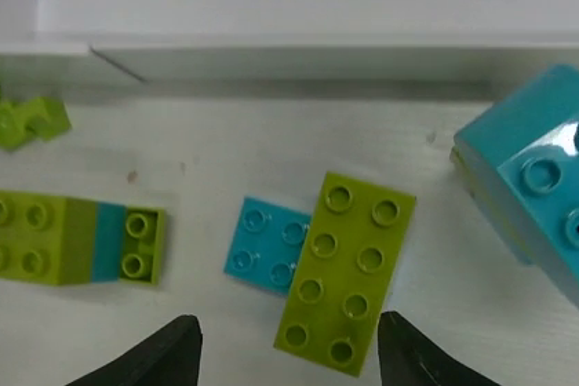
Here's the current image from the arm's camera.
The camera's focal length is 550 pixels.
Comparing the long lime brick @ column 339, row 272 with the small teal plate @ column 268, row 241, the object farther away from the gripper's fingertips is the small teal plate.
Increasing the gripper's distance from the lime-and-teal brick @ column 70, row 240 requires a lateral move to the right.
